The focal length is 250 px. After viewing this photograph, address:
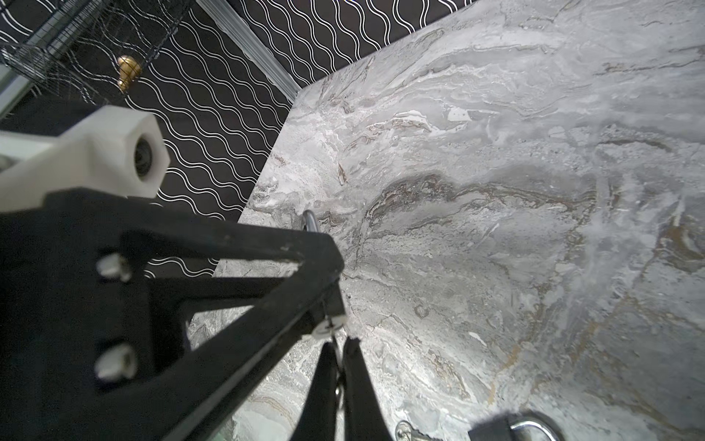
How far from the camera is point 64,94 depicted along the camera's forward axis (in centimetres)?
41.7

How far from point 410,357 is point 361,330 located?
0.06 m

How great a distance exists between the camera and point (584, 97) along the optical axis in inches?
9.24

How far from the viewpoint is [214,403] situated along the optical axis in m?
0.06

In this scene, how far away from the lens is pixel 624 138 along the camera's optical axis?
203 mm

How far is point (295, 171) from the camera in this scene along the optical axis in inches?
20.26

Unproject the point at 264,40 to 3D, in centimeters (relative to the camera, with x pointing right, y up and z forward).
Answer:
(-19.9, 42.8, 64.9)

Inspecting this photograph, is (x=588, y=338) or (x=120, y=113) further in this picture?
(x=588, y=338)

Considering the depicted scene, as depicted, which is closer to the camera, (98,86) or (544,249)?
(544,249)

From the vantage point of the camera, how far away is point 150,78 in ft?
1.67

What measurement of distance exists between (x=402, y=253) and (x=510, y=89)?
219 mm

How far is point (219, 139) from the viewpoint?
0.61 meters

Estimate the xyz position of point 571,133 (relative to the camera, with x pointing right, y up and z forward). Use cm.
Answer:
(21.5, 7.0, 22.8)

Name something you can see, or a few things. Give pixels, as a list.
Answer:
- thin silver key (339, 359)

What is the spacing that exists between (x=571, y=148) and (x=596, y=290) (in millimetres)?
120

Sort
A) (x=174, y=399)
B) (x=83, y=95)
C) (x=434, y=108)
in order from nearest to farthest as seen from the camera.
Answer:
1. (x=174, y=399)
2. (x=434, y=108)
3. (x=83, y=95)

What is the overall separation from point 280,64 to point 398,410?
76.9cm

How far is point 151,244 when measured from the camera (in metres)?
0.07
